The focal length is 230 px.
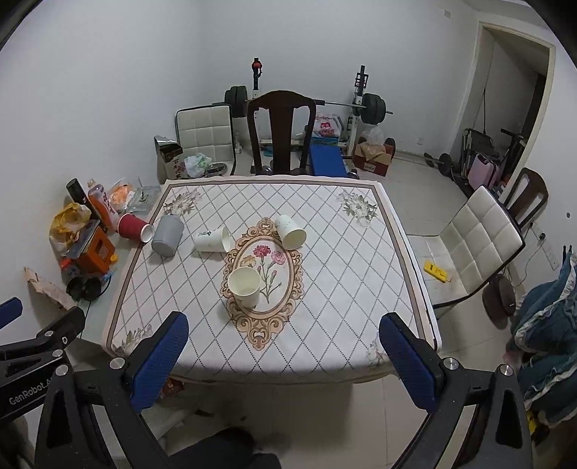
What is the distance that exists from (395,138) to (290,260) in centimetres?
256.4

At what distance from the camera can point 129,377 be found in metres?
0.06

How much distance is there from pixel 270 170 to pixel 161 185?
2.871ft

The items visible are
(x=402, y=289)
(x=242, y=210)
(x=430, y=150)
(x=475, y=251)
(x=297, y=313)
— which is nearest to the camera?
(x=297, y=313)

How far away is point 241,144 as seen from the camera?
95.94 inches

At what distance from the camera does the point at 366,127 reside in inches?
82.41

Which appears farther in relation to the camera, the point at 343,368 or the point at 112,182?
the point at 112,182

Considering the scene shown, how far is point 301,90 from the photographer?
2.01 metres

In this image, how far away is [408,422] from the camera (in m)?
0.79

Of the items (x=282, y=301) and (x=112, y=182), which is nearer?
(x=282, y=301)

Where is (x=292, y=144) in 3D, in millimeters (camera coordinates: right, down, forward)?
(49, -935, 2255)

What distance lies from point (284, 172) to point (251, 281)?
113.0 cm

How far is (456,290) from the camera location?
893 millimetres

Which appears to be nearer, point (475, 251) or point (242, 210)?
point (242, 210)

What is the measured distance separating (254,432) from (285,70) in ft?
9.06

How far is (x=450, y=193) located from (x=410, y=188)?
627 millimetres

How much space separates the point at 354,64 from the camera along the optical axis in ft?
5.82

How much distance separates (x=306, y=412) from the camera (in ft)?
2.88

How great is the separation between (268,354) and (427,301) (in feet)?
1.50

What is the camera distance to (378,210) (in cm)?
79.4

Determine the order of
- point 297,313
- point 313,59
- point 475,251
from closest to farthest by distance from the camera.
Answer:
point 297,313, point 475,251, point 313,59

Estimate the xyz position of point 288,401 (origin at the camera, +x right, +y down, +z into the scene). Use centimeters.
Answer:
(0.3, 81.9, 91.5)

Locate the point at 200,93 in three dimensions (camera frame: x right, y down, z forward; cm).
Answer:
(-77.5, -128.3, 168.6)
